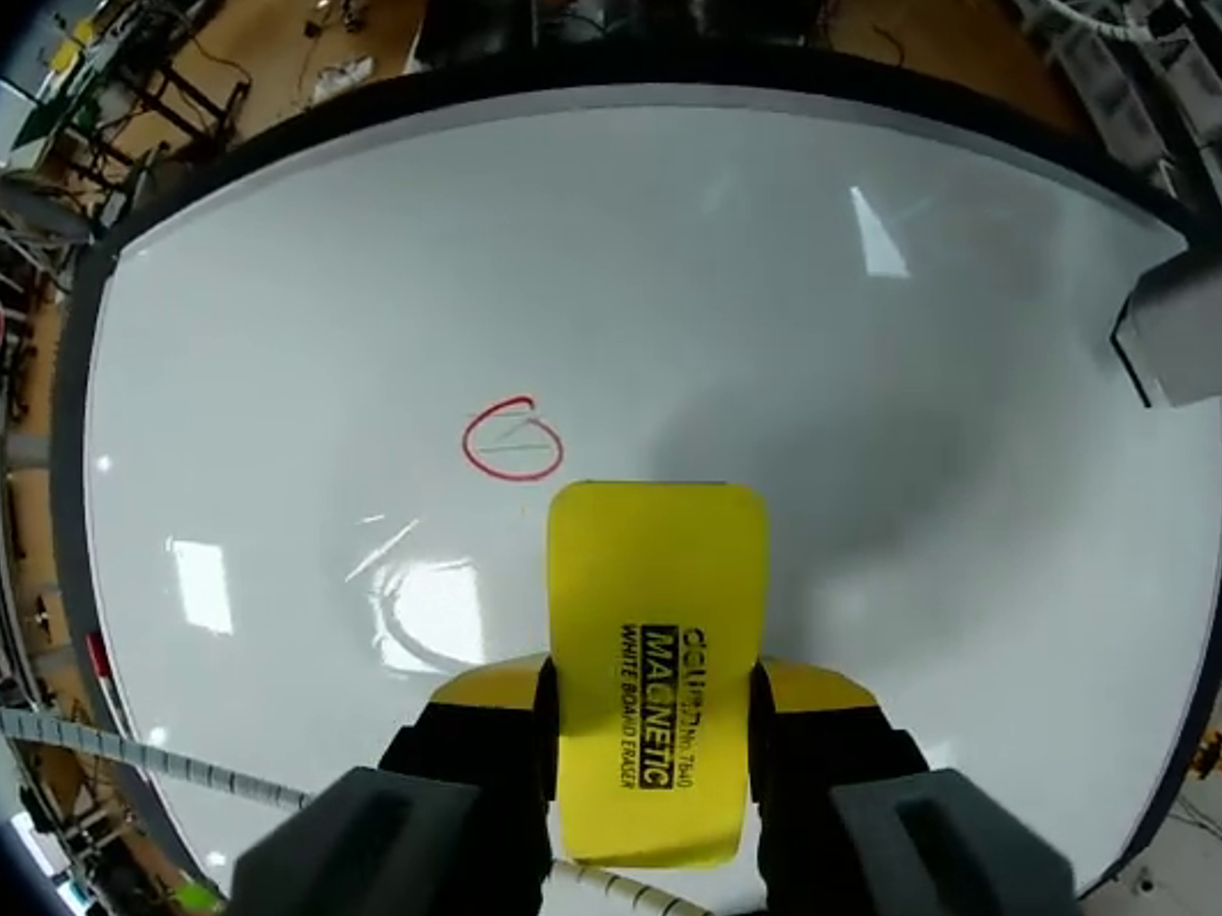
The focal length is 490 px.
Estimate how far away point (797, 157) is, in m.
0.174
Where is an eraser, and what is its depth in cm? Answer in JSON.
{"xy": [657, 659], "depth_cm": 9.2}
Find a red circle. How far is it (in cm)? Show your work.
Location: (514, 445)
Edges: (486, 408), (534, 479)
Apparent size = sqrt((534 - 486)^2 + (479 - 408)^2) = 86 px
Real size: about 3.2 cm
Distance from the camera = focal length * real size / apparent size = 490 * 3.2 / 86 = 18.2 cm
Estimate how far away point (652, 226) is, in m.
0.173
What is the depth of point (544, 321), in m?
0.171
